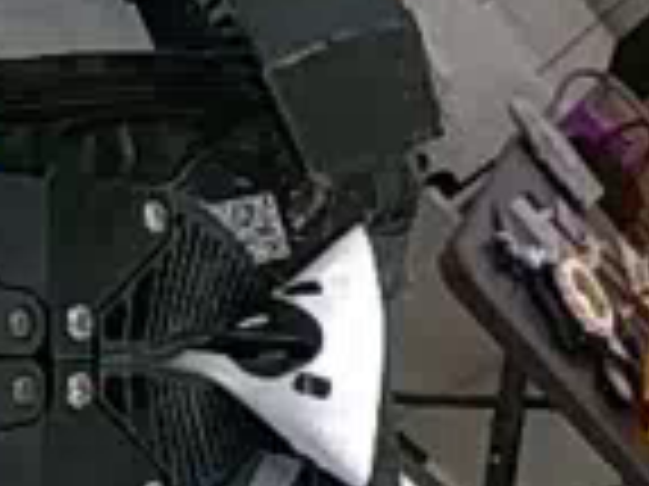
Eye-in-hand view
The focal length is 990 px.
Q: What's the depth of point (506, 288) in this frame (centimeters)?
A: Maybe 127.3 centimeters.
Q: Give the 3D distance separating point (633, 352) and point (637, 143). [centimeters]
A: 185.2 centimeters or so.
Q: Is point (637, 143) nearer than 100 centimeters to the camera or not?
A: No.
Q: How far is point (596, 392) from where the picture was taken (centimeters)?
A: The depth is 125.1 centimeters.
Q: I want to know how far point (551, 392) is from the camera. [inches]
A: It's roughly 47.7 inches from the lens.
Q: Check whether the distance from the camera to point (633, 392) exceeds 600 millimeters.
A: Yes.
